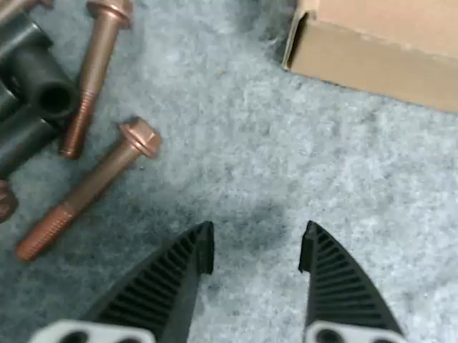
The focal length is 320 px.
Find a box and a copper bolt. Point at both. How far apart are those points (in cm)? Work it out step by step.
Box: pixel (391, 48), depth ≈ 11.2 cm
Copper bolt: pixel (140, 141), depth ≈ 12.6 cm
Offset in the image plane ≈ 9.6 cm
Depth offset = 12.6 − 11.2 = 1.4 cm
Straight-line distance = √(offset in the image plane² + depth offset²) = √(9.6² + 1.4²) = 9.7 cm
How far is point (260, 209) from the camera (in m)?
0.134
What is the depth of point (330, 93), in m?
0.142
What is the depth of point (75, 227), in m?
0.132
